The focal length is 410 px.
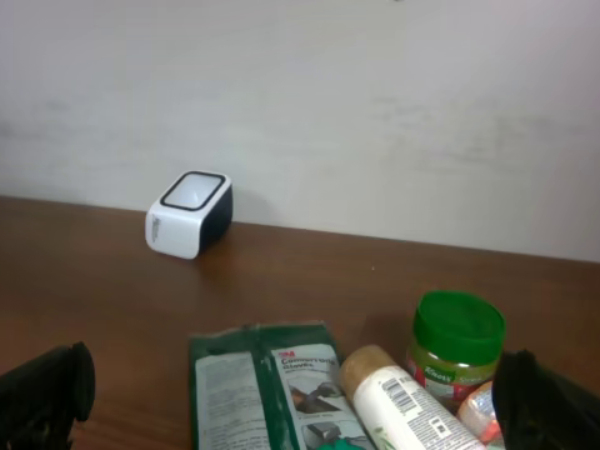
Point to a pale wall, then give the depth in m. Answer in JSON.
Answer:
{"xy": [386, 100], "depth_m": 0.561}

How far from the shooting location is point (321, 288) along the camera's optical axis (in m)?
0.503

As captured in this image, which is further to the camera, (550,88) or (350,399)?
(550,88)

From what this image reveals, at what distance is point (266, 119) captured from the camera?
23.63 inches

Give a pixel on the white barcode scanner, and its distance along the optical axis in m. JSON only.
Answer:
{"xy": [189, 213], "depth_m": 0.538}

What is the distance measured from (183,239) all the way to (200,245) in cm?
2.5

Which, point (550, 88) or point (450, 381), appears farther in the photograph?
point (550, 88)

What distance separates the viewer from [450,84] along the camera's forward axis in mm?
538

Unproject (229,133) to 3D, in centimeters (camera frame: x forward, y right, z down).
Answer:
(61.9, -10.9, -14.1)

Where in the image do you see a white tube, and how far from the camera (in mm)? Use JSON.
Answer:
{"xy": [408, 403], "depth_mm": 289}

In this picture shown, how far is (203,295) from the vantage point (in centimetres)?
47.7

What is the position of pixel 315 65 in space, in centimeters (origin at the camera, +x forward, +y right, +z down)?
(55.8, 2.1, -21.9)

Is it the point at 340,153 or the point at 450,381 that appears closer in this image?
the point at 450,381

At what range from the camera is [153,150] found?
654 millimetres

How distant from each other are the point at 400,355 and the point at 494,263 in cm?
26.4

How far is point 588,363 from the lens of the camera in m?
0.402

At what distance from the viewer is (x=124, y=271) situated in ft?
1.692

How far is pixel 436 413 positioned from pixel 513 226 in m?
0.402

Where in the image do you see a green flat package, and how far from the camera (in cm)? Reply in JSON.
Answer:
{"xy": [264, 386], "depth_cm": 33.3}

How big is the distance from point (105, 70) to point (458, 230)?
0.593 meters

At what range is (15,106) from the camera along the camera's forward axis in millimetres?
668

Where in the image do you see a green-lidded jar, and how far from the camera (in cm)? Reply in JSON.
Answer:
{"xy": [458, 346], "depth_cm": 29.8}
